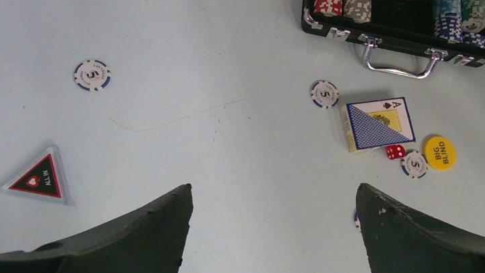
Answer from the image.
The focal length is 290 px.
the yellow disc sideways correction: 24.0 centimetres right
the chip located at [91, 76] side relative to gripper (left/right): left
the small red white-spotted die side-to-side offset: 16.8 centimetres right
